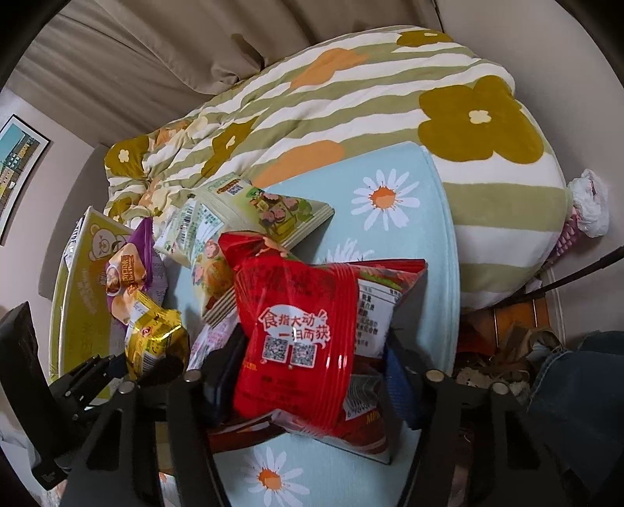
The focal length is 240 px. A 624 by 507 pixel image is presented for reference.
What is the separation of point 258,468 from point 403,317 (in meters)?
0.166

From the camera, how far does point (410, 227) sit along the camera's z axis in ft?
0.486

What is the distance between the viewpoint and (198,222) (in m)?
0.144

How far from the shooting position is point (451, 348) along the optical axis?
9.3cm

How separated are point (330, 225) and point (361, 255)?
0.037 metres

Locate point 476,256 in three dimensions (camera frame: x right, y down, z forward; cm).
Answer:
(28.0, -1.6, 34.0)

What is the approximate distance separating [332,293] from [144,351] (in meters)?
0.154

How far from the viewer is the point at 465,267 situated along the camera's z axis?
362 millimetres

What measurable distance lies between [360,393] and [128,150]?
1376 mm

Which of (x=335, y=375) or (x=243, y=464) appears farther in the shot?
(x=243, y=464)

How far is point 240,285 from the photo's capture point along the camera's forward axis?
0.316 ft

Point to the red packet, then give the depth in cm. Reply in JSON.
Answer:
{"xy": [308, 335], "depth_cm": 8.4}

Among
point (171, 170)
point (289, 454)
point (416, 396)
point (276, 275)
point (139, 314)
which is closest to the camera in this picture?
point (416, 396)

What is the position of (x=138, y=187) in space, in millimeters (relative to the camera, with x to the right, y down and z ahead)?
(-902, -406, 945)

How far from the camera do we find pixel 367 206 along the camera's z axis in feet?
0.563

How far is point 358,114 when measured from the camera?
1.521 feet

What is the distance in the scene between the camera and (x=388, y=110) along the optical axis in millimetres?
427

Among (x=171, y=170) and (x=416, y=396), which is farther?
(x=171, y=170)
